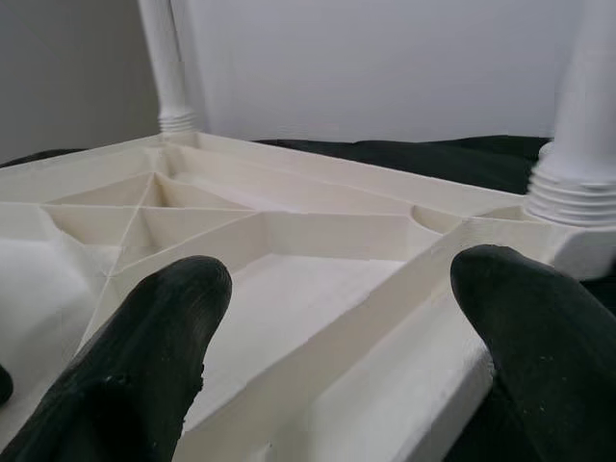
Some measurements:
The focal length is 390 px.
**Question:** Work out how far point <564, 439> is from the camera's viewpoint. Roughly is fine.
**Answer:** 6 cm

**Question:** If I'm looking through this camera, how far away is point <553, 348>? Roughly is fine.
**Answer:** 7 cm

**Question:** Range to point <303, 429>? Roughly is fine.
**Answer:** 14 cm

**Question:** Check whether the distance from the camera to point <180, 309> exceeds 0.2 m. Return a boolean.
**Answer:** False

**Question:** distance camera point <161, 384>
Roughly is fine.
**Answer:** 6 cm

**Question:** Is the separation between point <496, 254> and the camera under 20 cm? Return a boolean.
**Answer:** True

